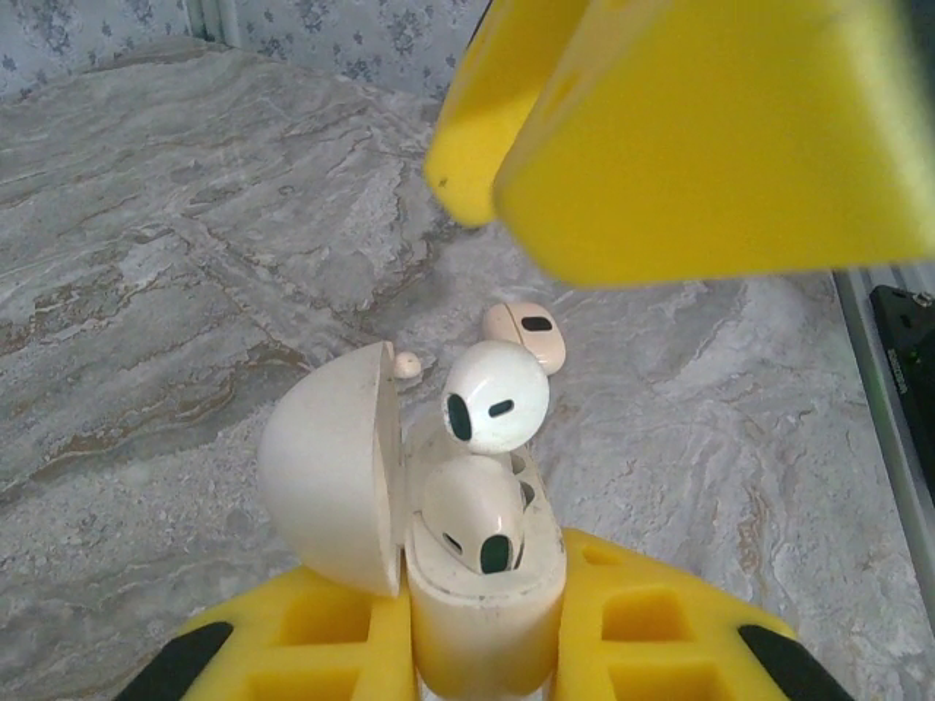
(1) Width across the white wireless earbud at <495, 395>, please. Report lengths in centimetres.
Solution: 1.4 centimetres.
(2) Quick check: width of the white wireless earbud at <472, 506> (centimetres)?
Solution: 1.3 centimetres.
